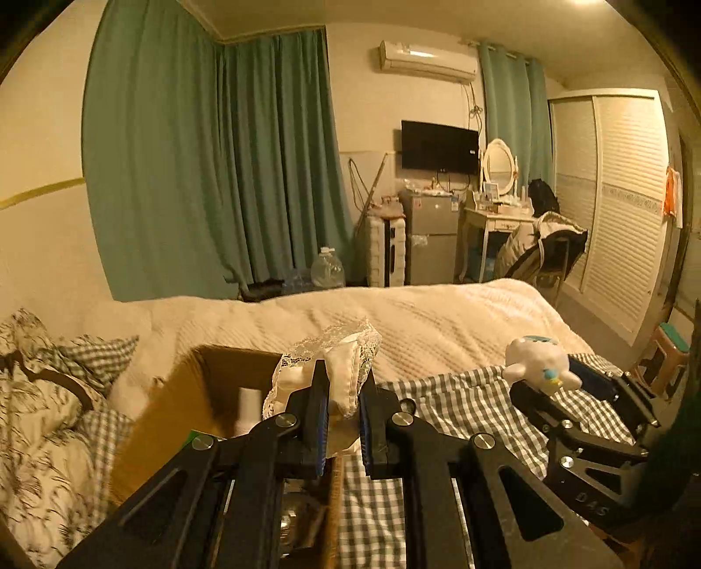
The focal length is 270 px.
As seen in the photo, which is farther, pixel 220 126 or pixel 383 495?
pixel 220 126

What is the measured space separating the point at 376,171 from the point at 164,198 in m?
1.65

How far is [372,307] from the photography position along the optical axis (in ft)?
1.95

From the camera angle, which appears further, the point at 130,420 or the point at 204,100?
the point at 204,100

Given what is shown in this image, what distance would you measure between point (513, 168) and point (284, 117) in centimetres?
212.6

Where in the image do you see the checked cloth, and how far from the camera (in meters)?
[460, 398], 0.402 meters

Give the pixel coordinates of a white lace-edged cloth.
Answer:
(338, 355)

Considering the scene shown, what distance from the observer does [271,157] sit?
2020mm

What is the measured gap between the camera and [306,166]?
204.9cm

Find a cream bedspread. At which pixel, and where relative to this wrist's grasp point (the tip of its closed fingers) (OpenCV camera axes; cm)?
(416, 315), offset (16.3, -0.2, 42.3)

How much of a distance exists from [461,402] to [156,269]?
1.32 m

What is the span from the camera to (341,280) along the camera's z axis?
1.98 meters

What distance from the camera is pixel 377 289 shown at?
2.148 feet

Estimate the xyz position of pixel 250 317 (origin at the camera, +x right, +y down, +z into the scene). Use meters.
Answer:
(-0.213, 0.043, 0.621)

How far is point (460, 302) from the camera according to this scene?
585mm

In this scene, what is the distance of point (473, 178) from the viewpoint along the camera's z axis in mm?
2053

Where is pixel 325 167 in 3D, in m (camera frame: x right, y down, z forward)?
(-0.120, -1.093, 2.032)

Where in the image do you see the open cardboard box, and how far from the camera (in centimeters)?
[175, 420], 28.2 centimeters

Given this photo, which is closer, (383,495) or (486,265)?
(383,495)

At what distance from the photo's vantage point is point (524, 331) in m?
0.52

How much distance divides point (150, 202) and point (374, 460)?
140.9 cm
